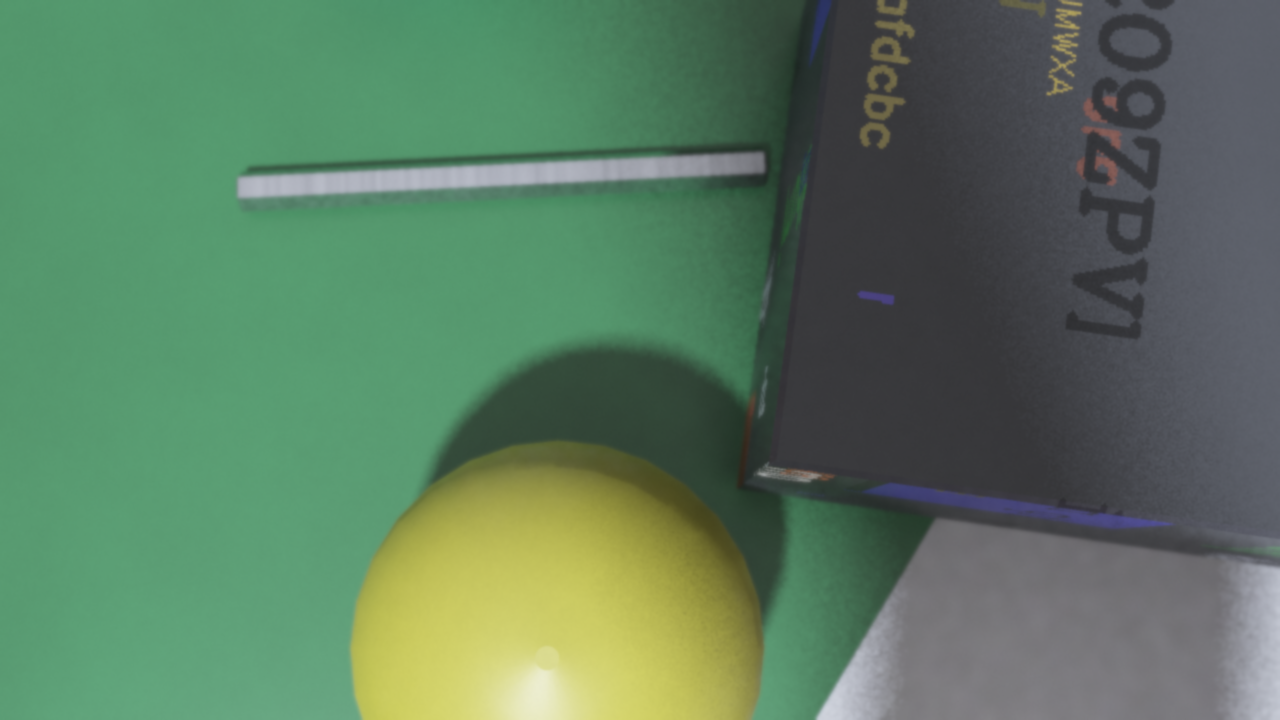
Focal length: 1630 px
Point (x=999, y=18) or point (x=407, y=167), farther from camera?
A: point (x=407, y=167)
B: point (x=999, y=18)
A

Point (x=844, y=159) — depth?
A: 196 millimeters
B: 100 millimeters
A

which one closer to camera, point (x=248, y=419) or point (x=641, y=609)?
A: point (x=248, y=419)
B: point (x=641, y=609)
B

I'd like the distance from the camera to the ball seen at (x=557, y=597).
A: 200 millimeters
B: 433 millimeters
A

The ball seen at (x=557, y=597) from point (x=641, y=609), distance?
11 millimeters

what is distance between point (x=999, y=18) and point (x=1239, y=408)
A: 109 millimeters
B: 55 millimeters
C: 215 millimeters
B

